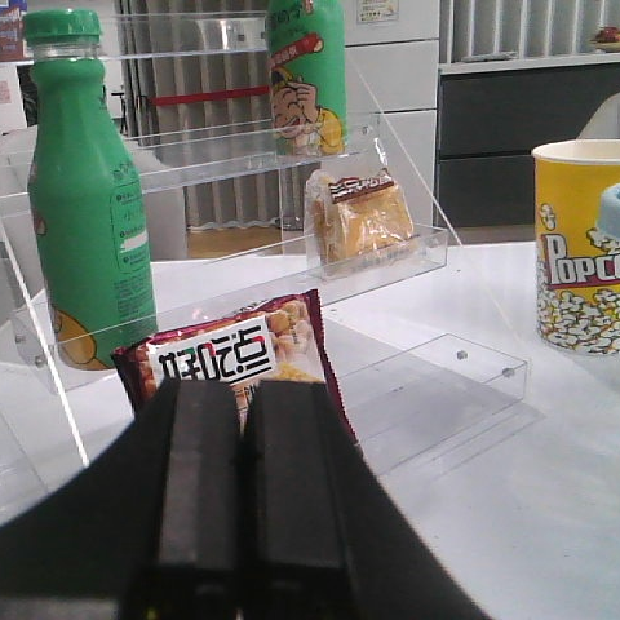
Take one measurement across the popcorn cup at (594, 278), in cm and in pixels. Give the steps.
True span ≈ 19.8 cm
Opposite edges: (594, 140), (594, 354)
Span in the image = 354 − 140 = 214 px
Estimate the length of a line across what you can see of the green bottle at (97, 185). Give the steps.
True span ≈ 6.4 cm
Opposite edges: (28, 195), (139, 180)
Span in the image = √((139 − 28)² + (195 − 180)²) = 112 px
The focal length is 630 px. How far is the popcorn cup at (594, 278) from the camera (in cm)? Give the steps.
Distance = focal length × true span ÷ span in the image = 630 × 19.8 ÷ 214 = 58.3 cm
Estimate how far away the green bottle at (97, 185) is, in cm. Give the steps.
Distance = focal length × true span ÷ span in the image = 630 × 6.4 ÷ 112 = 36.0 cm
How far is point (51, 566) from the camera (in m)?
0.07
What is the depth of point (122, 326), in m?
0.38
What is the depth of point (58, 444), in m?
0.50
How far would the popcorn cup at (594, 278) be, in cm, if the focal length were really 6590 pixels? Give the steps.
Distance = focal length × true span ÷ span in the image = 6590 × 19.8 ÷ 214 = 609.7 cm
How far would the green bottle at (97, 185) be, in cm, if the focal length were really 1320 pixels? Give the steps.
Distance = focal length × true span ÷ span in the image = 1320 × 6.4 ÷ 112 = 75.4 cm
